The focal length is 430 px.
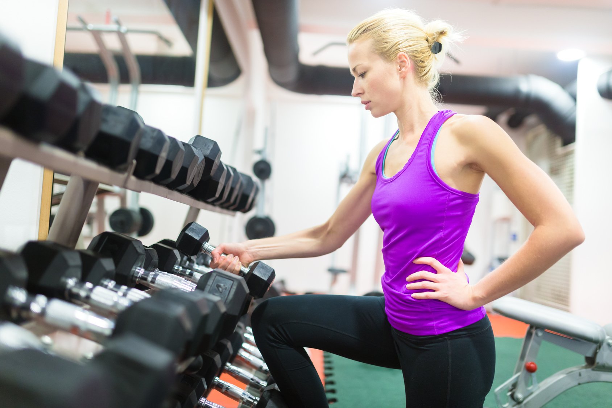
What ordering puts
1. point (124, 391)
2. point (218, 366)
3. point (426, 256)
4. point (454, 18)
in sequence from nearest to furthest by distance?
point (124, 391) → point (426, 256) → point (218, 366) → point (454, 18)

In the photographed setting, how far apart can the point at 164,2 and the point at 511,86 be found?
3.47 meters

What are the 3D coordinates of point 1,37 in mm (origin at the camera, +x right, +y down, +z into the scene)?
(-331, -181, 469)

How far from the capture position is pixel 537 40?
3.93 meters

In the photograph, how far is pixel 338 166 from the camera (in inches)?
225

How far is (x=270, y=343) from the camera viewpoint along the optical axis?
1145mm

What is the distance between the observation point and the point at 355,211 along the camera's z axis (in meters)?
1.38

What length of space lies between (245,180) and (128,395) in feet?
4.23

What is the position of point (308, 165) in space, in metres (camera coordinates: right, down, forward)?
(0.04, -0.52, 5.75)

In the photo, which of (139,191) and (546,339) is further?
(546,339)

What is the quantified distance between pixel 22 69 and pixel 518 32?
4.33m

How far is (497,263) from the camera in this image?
210 inches

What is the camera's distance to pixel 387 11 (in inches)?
48.4

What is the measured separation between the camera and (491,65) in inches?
218

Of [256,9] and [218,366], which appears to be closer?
[218,366]

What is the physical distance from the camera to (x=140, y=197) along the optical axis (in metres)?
2.46

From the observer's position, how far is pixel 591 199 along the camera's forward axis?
4.20 m

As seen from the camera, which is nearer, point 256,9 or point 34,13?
point 34,13

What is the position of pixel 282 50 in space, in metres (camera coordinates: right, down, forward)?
(-0.19, -1.28, 3.60)

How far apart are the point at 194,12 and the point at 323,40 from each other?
2.57 meters

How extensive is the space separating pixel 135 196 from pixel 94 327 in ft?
6.04

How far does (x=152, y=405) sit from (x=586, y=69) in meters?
5.11

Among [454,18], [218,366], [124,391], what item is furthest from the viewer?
[454,18]
